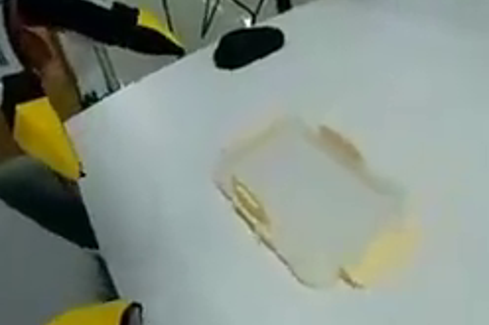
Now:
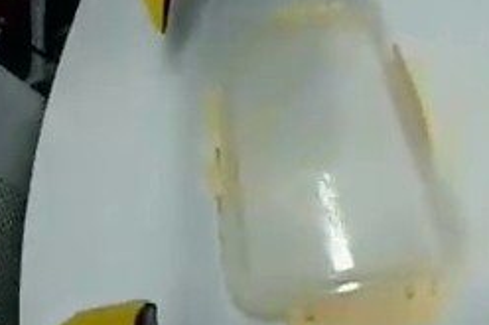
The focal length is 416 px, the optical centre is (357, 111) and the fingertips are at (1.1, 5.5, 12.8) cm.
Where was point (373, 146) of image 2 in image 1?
[326, 176]
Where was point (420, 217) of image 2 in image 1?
[372, 196]
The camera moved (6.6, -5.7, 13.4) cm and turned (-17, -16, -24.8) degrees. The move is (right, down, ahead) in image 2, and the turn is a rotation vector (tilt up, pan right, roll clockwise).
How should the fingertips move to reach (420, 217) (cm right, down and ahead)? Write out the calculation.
Same point in image 1: (372, 196)
Lens distortion: small
Corrected for the turn = (372, 196) rotated by (17, 16, 24.8) degrees = (476, 99)
Disparity in y = 99 - 217 = -118 px
Pixels from centre = 99 - 111 = -12 px
Depth = (focal length · move down - pixels from centre · move ahead) / disparity = (416 · (-5.7) - (-12) · 13.4) / (-118) = (-2371.2 - (-160.8)) / (-118) = -2210.4 / (-118) = 18.7 cm
Right of the camera ≈ 3.0 cm
Down from the camera ≈ 4.9 cm
Offset = (right, down, depth) - fingertips = (3.0, 4.9, 18.7) - (1.1, 5.5, 12.8) = (1.9, -0.6, 5.9) cm
Between the fingers? no
